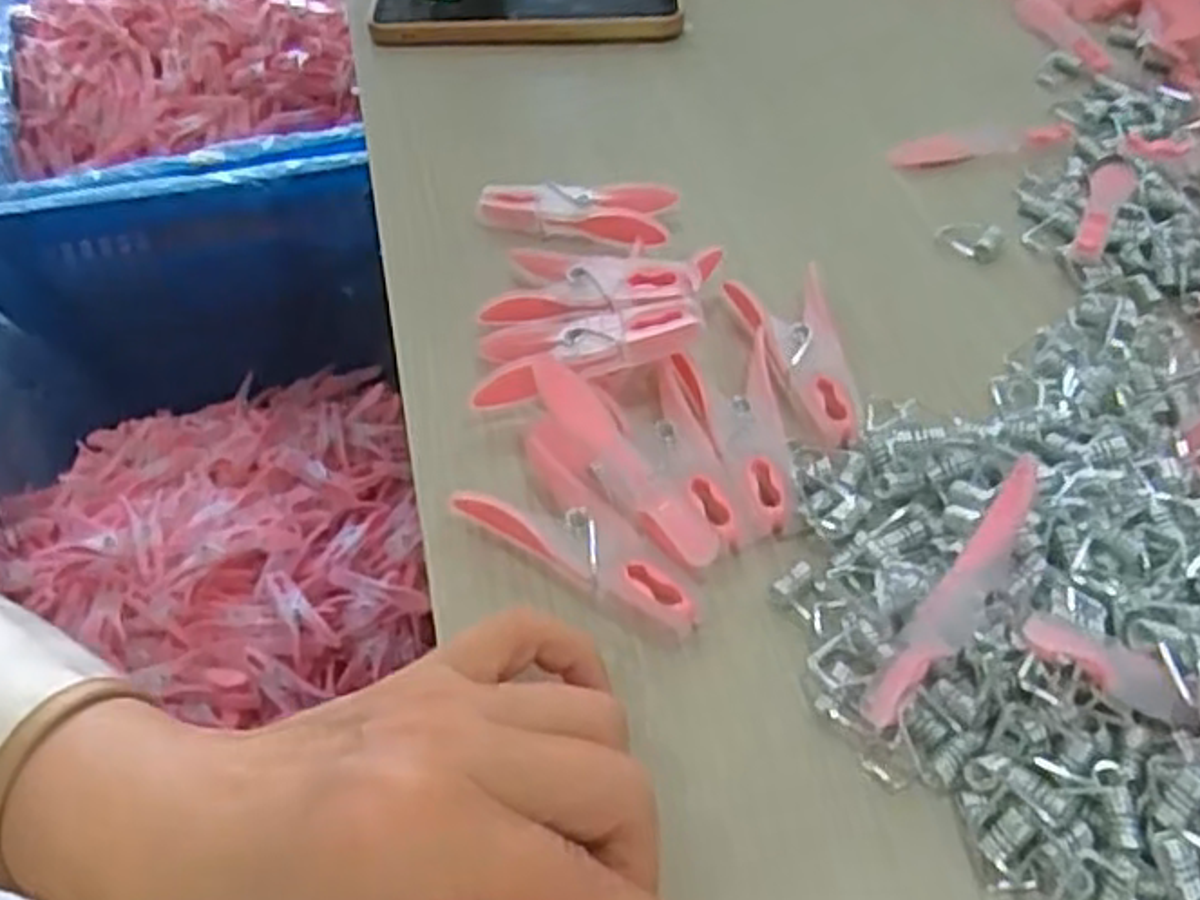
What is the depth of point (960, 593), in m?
0.28
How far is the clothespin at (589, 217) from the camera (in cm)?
44.7
